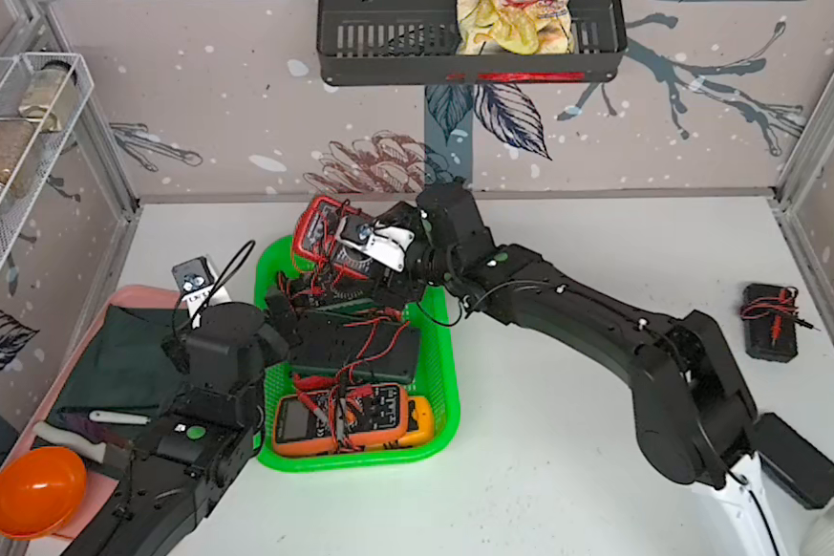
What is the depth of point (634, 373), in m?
0.577
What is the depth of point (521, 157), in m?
1.238
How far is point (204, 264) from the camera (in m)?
0.709
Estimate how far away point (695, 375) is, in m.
0.637
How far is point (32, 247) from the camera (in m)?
1.008
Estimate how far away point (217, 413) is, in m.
0.621
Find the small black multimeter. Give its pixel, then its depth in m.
(769, 310), 1.018 m
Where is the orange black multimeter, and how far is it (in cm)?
(349, 417), 86.5 cm
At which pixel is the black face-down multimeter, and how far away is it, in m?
(364, 343), 0.918 m
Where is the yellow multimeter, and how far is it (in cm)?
(419, 432), 89.3 cm
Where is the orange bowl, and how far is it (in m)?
(32, 493), 0.858 m
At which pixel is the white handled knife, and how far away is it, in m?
(71, 440), 0.916 m
